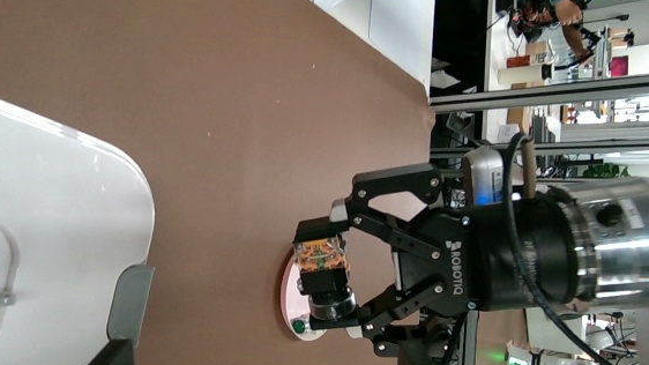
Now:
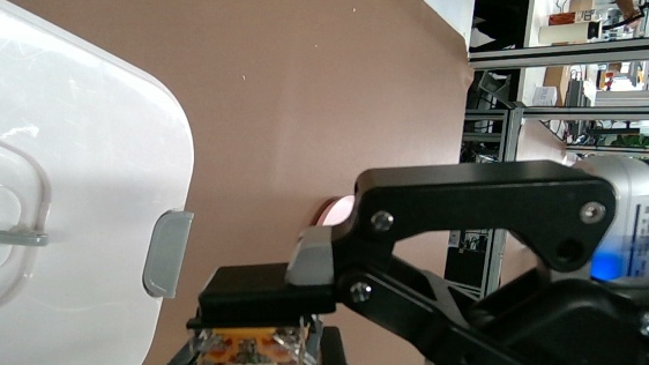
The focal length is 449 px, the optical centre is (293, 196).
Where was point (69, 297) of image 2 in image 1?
[36, 350]
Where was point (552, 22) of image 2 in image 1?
[510, 64]
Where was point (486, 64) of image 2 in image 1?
[447, 107]
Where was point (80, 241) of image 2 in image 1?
[46, 299]
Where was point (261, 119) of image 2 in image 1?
[227, 172]
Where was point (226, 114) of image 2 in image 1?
[193, 169]
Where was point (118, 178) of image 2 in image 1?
[82, 239]
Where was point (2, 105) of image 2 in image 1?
out of view
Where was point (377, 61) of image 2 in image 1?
[338, 111]
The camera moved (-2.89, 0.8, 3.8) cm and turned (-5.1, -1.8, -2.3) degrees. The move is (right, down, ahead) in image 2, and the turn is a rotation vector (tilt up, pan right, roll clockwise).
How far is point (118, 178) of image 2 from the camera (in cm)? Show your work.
Same point in image 1: (82, 239)
Lens distortion: small
Corrected for the turn = (82, 239) rotated by (5.1, 1.8, 2.3) degrees = (99, 191)
Parallax in x = 99 - 118 = -19 px
Pixels from centre = 99 - 293 = -194 px
Depth = (focal length * move right - pixels from centre * move ahead) / parallax = (449 * (-2.89) - (-194) * 3.8) / (-19) = (-1297.61 - (-737.2)) / (-19) = -560.41 / (-19) = 29.5 cm
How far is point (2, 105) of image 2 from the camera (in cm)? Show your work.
Same point in image 1: out of view, so can't triangulate
Estimated depth: about 23.5 cm
